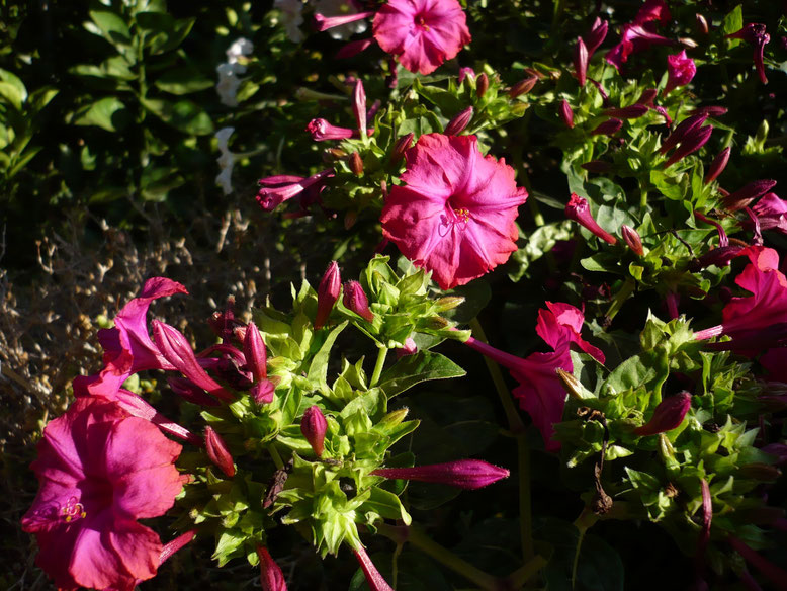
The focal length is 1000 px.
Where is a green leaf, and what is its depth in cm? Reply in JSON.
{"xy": [418, 371], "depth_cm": 27.0}
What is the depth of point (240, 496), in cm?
25.2
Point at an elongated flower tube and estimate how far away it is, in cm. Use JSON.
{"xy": [449, 474], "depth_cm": 25.1}
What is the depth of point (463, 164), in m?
0.286
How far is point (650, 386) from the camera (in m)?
0.260
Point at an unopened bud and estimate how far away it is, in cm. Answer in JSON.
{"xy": [328, 293], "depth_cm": 26.1}
